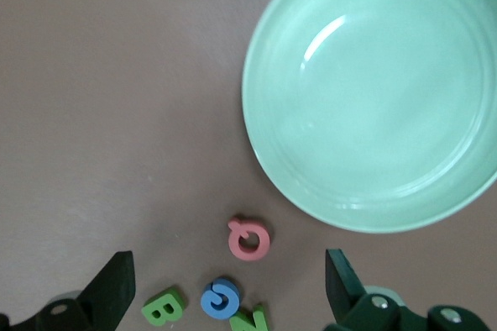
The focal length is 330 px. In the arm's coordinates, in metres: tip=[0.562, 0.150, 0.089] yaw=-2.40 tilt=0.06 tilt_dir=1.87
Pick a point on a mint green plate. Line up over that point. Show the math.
Mint green plate: at (380, 81)
Where the gripper would land: (239, 192)
Gap right in the picture ≈ 0.105 m
Gap up in the picture ≈ 0.085 m
Picture right, in the arm's axes = (cos(yaw), sin(yaw)) = (cos(-2.40), sin(-2.40)) = (-0.737, -0.675)
Picture up, in the arm's axes = (-sin(yaw), cos(yaw)) = (0.675, -0.737)
Move = gap right · picture right + gap up · picture up = 0.105 · (-0.737, -0.675) + 0.085 · (0.675, -0.737) = (-0.020, -0.134) m
Goal = tip + move = (0.562, 0.150) + (-0.020, -0.134) = (0.542, 0.016) m
Length of the move = √((-0.020)² + (-0.134)²) = 0.135 m
Lined up before the move (within 0.02 m)? 0.135 ≥ 0.02, so no
